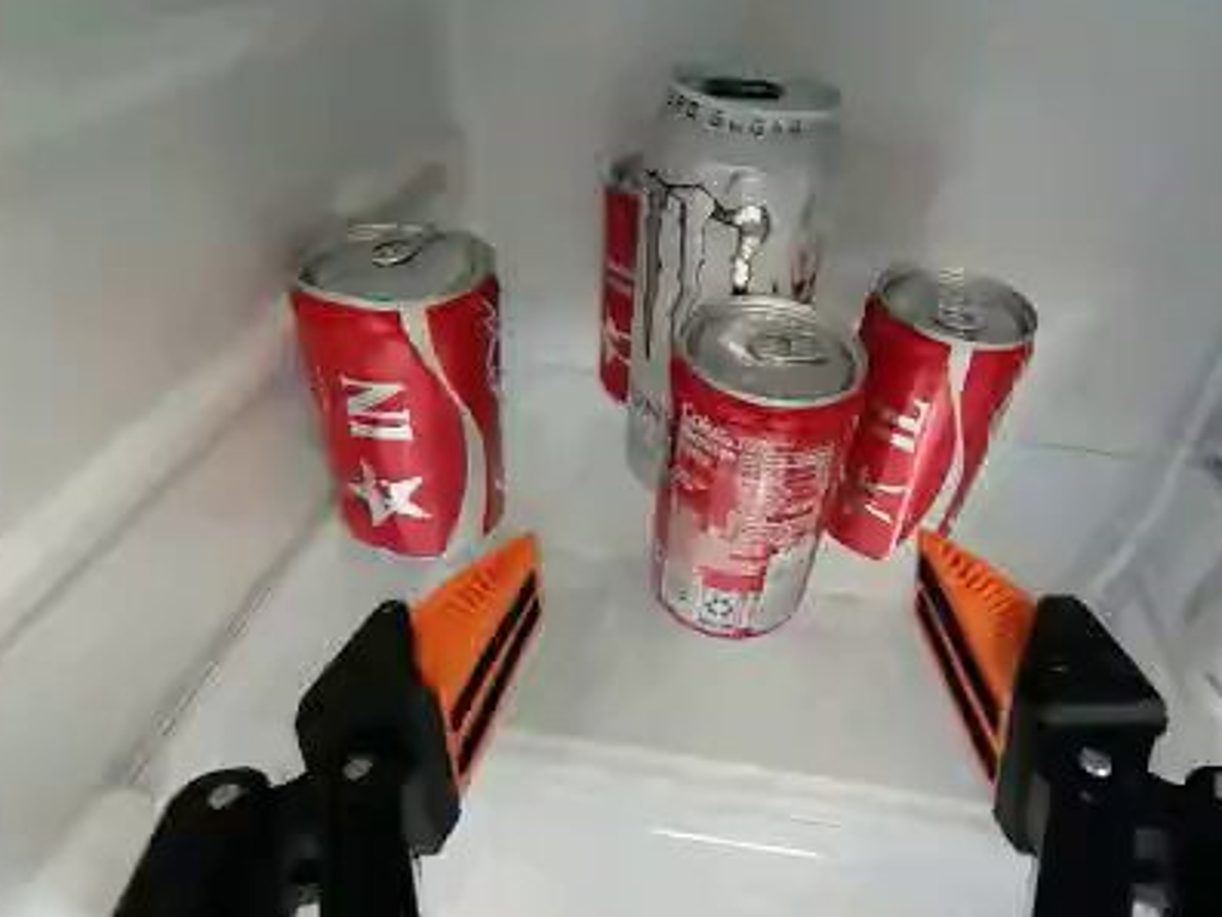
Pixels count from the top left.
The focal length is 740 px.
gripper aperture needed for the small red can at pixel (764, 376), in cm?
4.9 cm

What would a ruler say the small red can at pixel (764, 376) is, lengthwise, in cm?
10.9 cm

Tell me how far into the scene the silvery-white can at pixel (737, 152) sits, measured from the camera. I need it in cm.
21.7 cm

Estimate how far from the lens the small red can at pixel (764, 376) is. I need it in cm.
20.2 cm

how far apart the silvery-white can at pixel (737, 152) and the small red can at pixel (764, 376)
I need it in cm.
6.9 cm

